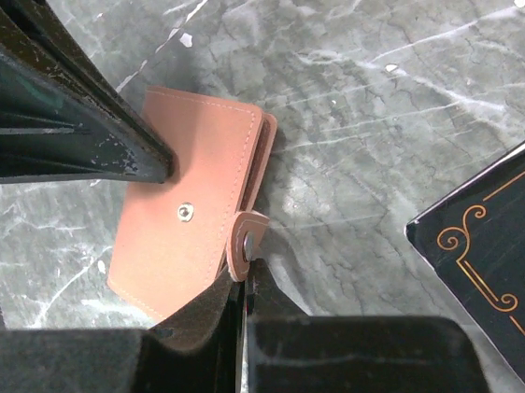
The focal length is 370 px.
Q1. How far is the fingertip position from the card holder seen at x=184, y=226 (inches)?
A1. 1.5

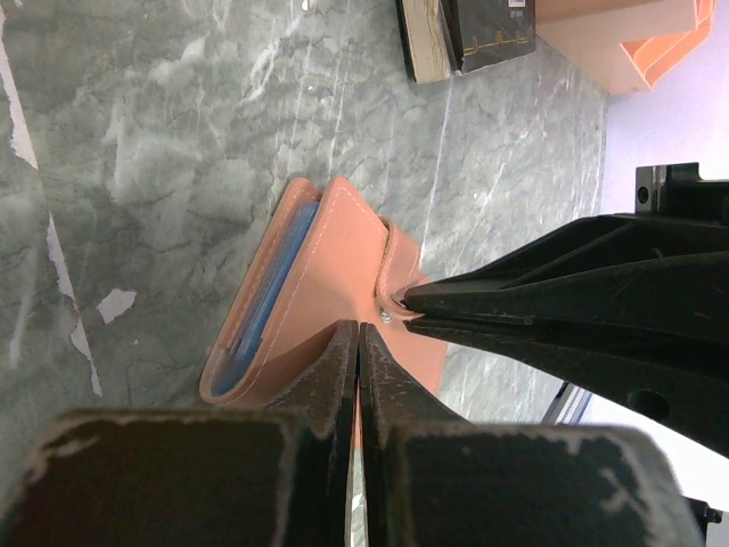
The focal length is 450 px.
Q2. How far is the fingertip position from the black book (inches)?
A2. 4.6

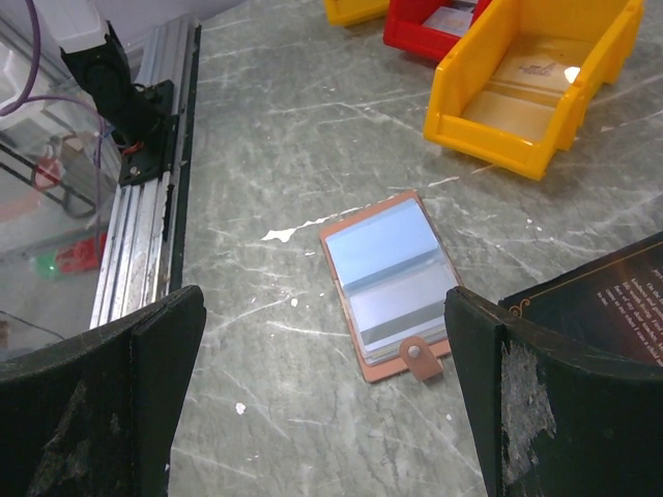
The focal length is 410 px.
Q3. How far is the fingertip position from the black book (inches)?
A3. 9.5

